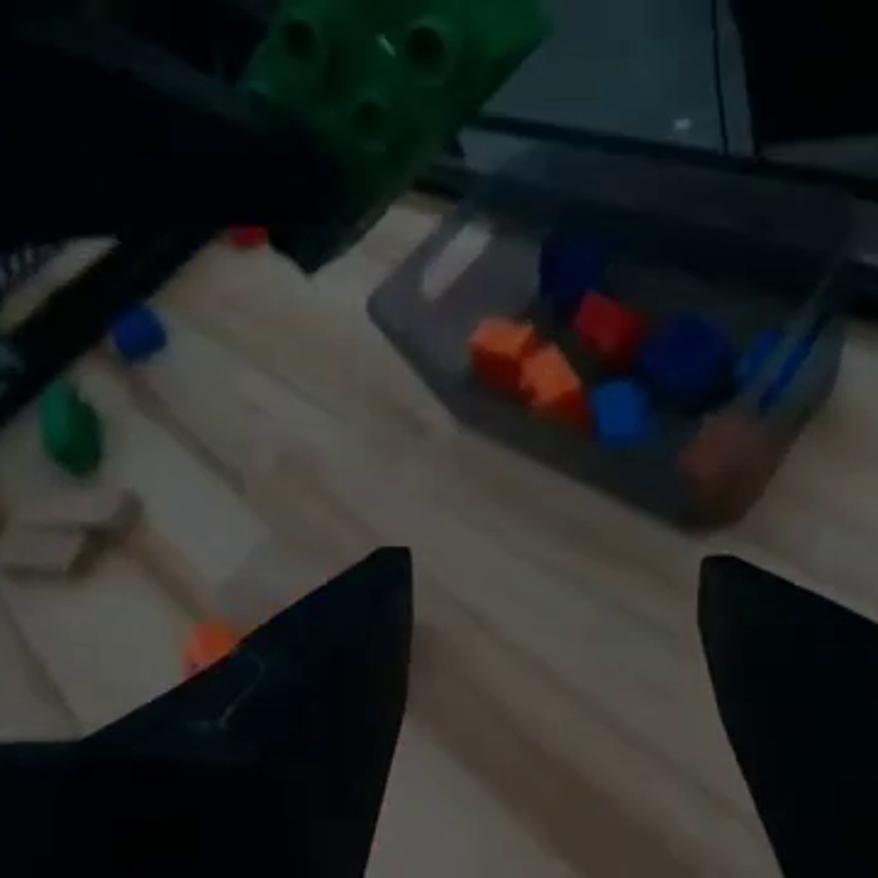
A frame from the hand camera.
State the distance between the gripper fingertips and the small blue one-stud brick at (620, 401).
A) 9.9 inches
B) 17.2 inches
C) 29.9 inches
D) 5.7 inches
A)
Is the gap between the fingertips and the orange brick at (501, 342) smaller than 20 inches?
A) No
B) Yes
B)
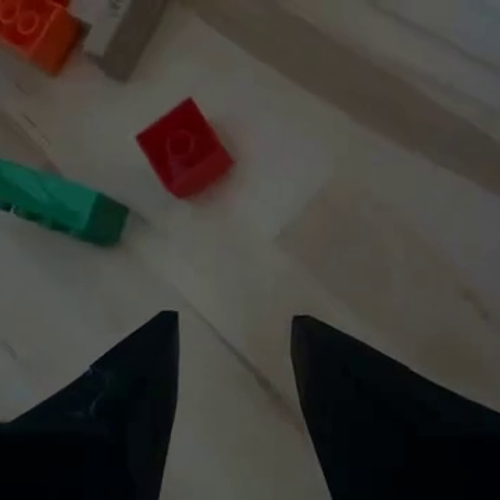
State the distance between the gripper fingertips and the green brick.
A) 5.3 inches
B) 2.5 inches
A)
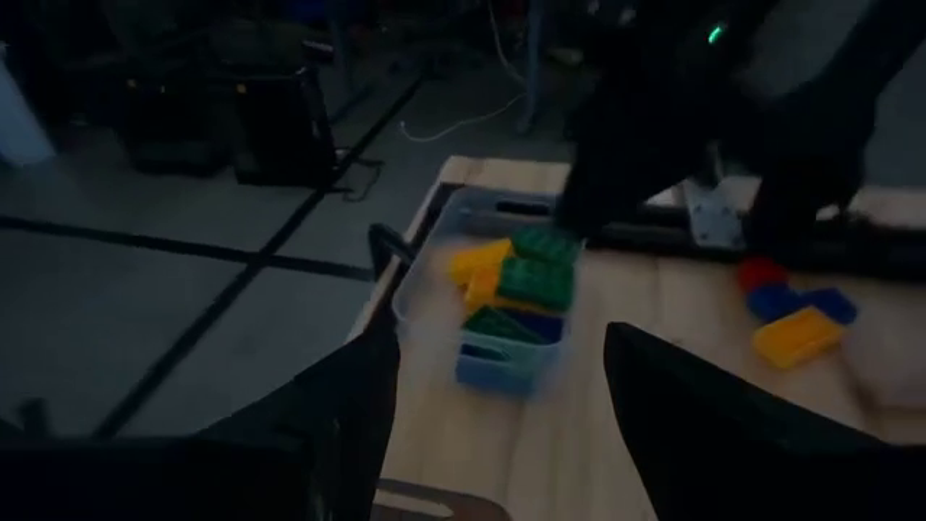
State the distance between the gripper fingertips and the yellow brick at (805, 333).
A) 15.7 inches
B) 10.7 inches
A)
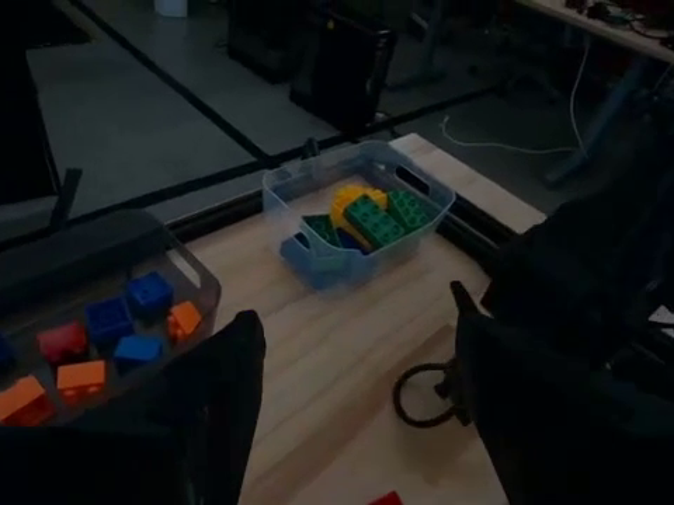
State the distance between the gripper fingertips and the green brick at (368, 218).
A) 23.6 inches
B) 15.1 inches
B)
